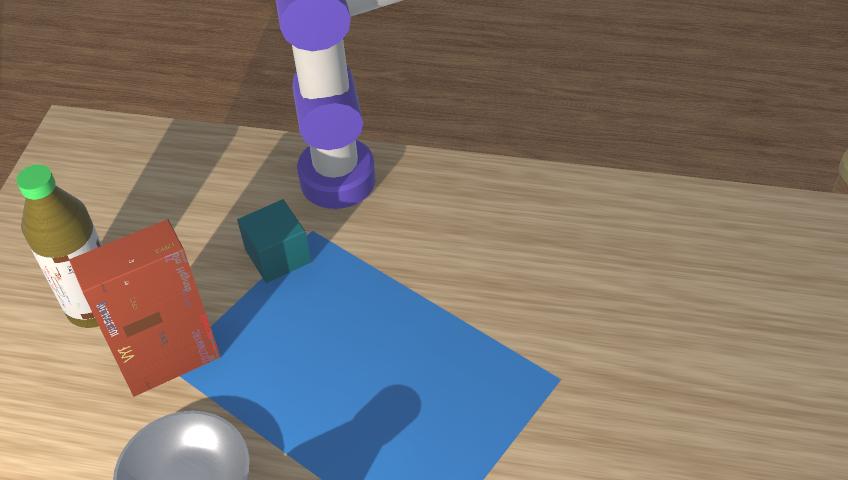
[request] Give the depth of the box located at column 147, row 306 relative to the camera. Answer in cm. Tell me briefly.
[reply] Somewhere near 88.8 cm.
[request] How much more remote from the camera is the surface at column 570, row 211 than the bottle located at column 57, row 238? Answer in cm. Tell me briefly.
[reply] About 18.2 cm.
[request] Compare the depth of the surface at column 817, row 106 and the cube located at column 274, row 240. Which is farther? Answer in a sentence.
[reply] The surface at column 817, row 106 is further away.
[request] How far would I have to move to get from the box located at column 147, row 306 to the bottle located at column 57, row 238 in a straight line? Answer in cm. Tell me briefly.
[reply] Just about 11.1 cm.
[request] How far does the surface at column 142, row 311 lie from the point of view of this shot? Answer in cm. Answer in a sentence.
[reply] It's about 88.9 cm away.
[request] How far is the surface at column 253, row 479 from me, looking through this camera? Answer in cm. Tell me briefly.
[reply] Roughly 90.9 cm from the viewpoint.
